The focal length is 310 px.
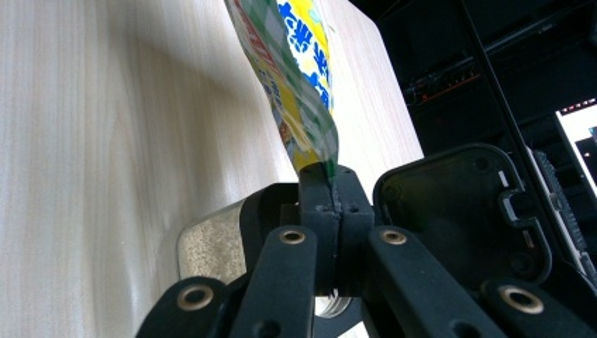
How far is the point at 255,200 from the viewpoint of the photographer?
0.136 metres

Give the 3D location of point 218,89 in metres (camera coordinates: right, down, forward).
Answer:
(-0.065, -0.065, 0.252)

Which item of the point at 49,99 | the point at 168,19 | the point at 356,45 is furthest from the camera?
the point at 356,45

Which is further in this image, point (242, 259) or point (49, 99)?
point (49, 99)

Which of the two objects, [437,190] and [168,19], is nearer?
[437,190]

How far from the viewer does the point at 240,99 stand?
0.869 feet

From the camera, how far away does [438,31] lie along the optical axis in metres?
1.449

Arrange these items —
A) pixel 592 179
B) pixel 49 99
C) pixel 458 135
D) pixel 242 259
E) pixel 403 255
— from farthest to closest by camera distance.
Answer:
1. pixel 458 135
2. pixel 592 179
3. pixel 49 99
4. pixel 242 259
5. pixel 403 255

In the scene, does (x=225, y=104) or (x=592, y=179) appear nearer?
(x=225, y=104)

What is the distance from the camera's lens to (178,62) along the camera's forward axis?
0.755ft

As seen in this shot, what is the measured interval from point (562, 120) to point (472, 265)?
1699mm

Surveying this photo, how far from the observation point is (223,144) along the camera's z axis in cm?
23.5

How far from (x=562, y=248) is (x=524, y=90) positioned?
3.502 feet

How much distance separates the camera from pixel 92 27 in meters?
0.191

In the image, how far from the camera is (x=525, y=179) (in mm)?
1031

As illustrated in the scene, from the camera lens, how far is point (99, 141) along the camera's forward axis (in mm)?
171

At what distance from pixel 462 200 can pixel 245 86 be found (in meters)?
0.200

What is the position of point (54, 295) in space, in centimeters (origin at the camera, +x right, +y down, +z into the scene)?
(-10.9, 5.6, 13.5)

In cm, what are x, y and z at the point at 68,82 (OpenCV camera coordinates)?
(-12.8, -4.8, 17.0)

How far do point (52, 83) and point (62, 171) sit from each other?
0.050 m

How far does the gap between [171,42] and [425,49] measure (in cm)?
155.3

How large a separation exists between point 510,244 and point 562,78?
6.700 feet

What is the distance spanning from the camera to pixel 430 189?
16.8cm
